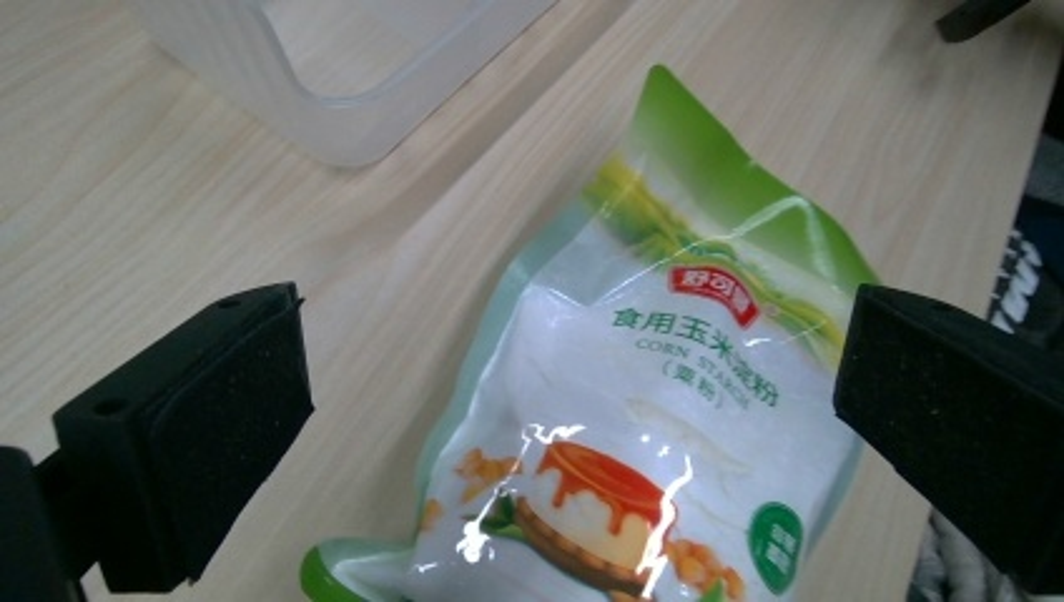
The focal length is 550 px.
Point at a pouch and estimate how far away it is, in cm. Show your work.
Location: (651, 415)
Endpoints: (482, 328), (807, 554)
Size in the image = √((807 − 482)² + (554 − 328)²) = 396 px
Actual size ≈ 12.6 cm
Depth = focal length × actual size / size in the image = 550 × 12.6 / 396 = 17.5 cm
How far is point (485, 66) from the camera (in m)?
0.27
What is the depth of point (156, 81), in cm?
23.6
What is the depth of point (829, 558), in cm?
20.1
